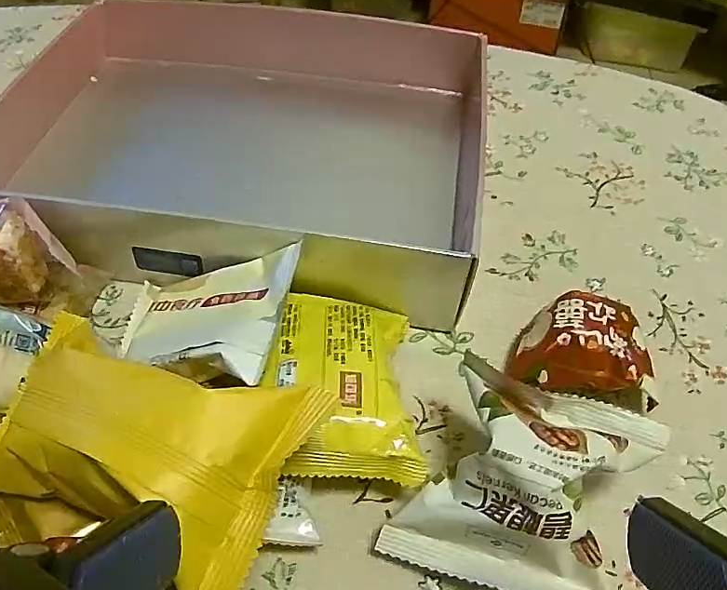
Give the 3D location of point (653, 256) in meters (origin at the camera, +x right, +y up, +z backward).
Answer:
(0.151, 0.022, -0.340)

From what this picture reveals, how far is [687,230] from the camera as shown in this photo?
35.8 centimetres

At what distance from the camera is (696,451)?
0.262m

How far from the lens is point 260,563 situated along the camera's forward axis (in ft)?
0.721

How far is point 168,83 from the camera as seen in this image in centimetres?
41.0

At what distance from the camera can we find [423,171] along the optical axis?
14.42 inches

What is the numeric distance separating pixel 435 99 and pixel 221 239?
0.661 feet

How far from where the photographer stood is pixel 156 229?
0.271 meters

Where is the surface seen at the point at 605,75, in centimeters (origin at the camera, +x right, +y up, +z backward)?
(17.3, 16.1, -46.5)

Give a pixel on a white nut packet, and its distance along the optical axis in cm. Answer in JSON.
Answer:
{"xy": [502, 530], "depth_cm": 20.5}

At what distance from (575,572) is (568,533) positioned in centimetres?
1.9

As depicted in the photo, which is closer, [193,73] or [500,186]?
[500,186]

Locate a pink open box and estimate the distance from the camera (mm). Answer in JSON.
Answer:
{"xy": [472, 145], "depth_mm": 335}

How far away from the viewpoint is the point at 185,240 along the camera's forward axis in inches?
10.74

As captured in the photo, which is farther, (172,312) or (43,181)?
(43,181)

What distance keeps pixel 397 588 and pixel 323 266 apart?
0.125 metres

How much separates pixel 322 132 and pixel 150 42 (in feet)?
0.460

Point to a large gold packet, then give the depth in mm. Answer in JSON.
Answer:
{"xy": [167, 447], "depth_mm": 182}

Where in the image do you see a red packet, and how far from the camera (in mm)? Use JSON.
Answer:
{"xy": [581, 344], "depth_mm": 260}

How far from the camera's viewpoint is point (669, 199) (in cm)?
37.5
